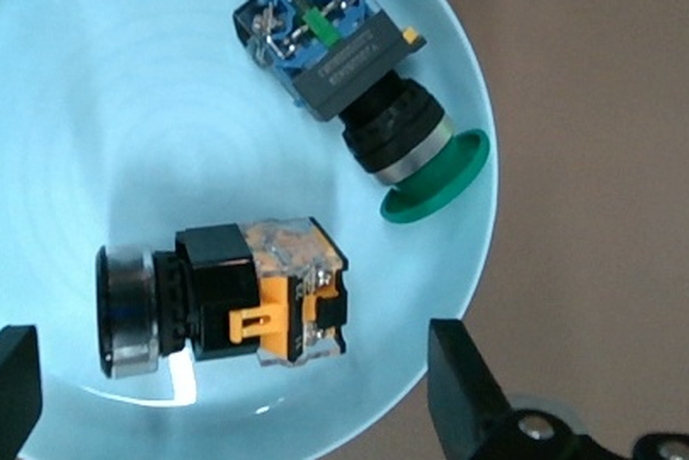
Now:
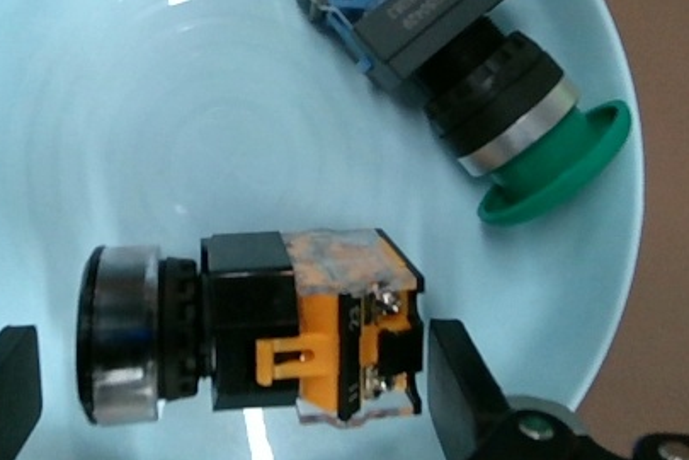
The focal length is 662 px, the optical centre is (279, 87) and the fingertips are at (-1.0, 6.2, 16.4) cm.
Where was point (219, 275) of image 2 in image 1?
[199, 265]
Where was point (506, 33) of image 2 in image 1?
[403, 78]
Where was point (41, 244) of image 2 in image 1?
[36, 237]
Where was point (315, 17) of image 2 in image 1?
[260, 62]
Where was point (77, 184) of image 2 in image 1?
[66, 189]
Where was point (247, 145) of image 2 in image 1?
[205, 157]
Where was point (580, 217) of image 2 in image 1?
[453, 212]
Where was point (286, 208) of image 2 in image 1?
[237, 203]
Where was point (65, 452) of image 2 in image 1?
[61, 396]
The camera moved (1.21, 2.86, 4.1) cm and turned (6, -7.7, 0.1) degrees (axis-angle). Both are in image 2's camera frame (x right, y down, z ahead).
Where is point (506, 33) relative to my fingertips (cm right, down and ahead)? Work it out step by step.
In image 1: (403, 78)
Lens distortion: small
With the camera's turn undone = (403, 78) rotated by (-6, 7.7, -0.1) degrees = (499, 148)
Parallax in y = 148 − 33 = 115 px
Pixels from centre = 148 − 87 = 61 px
Depth = (focal length × move down − pixels from centre × move ahead) / parallax = (662 × 2.86 − 61 × 4.1) / 115 = (1893.32 − 250.1) / 115 = 1643.22 / 115 = 14.3 cm
Right of the camera = (x − centre x) × depth / focal length = (506 − 279) × 14.3 / 662 = 4.9 cm
Down from the camera = (y − centre y) × depth / focal length = (33 − 87) × 14.3 / 662 = -1.2 cm
From the fingertips = (right, down, depth) − fingertips = (4.9, -1.2, 14.3) − (-1.0, 6.2, 16.4) = (5.9, -7.4, -2.1) cm
Between the fingers? no
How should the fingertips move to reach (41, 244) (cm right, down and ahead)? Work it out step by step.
In image 1: (36, 237)
Lens distortion: small
With the camera's turn undone = (36, 237) rotated by (-6, 7.7, -0.1) degrees = (128, 305)
Parallax in x = 128 − 41 = 87 px
Pixels from centre = 128 − 279 = -151 px
Depth = (focal length × move right − pixels from centre × move ahead) / parallax = (662 × 1.21 − (-151) × 4.1) / 87 = (801.02 − (-619.1)) / 87 = 1420.12 / 87 = 16.3 cm
Right of the camera = (x − centre x) × depth / focal length = (41 − 279) × 16.3 / 662 = -5.9 cm
Down from the camera = (y − centre y) × depth / focal length = (244 − 87) × 16.3 / 662 = 3.9 cm
From the fingertips = (right, down, depth) − fingertips = (-5.9, 3.9, 16.3) − (-1.0, 6.2, 16.4) = (-4.9, -2.3, -0.1) cm
Between the fingers? no
